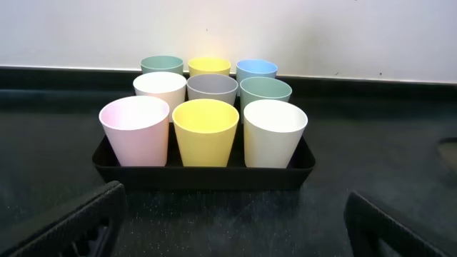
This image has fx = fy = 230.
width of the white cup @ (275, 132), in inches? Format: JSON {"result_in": 2.6}
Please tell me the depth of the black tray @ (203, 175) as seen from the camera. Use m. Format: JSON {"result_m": 0.266}
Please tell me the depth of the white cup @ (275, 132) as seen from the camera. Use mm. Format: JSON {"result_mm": 245}
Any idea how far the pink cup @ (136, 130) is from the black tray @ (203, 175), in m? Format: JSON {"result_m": 0.090}
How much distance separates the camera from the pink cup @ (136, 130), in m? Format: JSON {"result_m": 0.238}
